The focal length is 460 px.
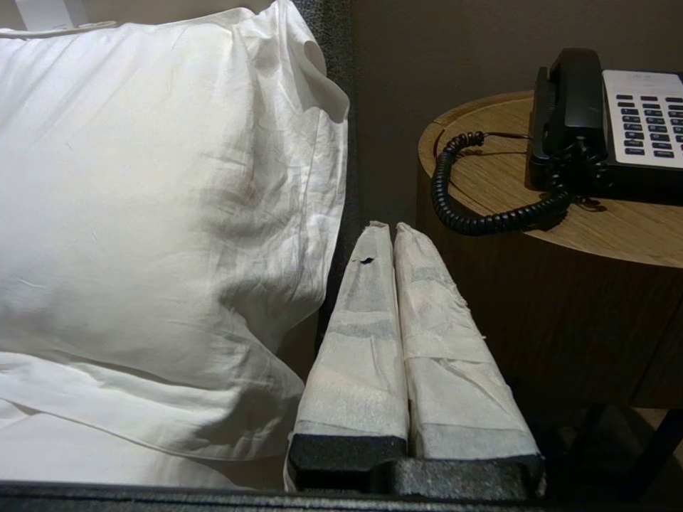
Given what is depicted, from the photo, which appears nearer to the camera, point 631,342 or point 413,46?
point 631,342

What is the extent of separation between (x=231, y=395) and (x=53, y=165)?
213mm

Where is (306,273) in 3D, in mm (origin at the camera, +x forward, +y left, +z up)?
(386, 28, -14)

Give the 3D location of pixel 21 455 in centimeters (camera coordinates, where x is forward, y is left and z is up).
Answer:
(24.9, 17.2, -10.8)

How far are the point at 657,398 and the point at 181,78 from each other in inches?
20.39

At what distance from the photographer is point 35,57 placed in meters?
0.423

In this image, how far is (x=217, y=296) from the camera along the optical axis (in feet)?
1.000

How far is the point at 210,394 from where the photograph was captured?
30.0 cm

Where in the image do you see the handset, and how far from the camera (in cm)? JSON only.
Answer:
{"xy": [570, 95], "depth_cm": 42.1}

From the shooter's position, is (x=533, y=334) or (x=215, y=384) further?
(x=533, y=334)

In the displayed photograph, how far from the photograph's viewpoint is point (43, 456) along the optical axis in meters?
0.249

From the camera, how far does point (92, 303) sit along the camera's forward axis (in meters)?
0.294

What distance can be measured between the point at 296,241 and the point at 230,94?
5.66 inches

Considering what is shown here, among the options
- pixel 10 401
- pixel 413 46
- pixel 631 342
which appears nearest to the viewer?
pixel 10 401

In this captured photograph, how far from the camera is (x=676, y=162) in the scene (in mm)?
389

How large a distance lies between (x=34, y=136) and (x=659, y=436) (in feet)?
2.781

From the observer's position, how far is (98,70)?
41.6 centimetres

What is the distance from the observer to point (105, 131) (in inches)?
14.45

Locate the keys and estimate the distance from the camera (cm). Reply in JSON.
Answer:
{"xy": [656, 124], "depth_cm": 43.3}
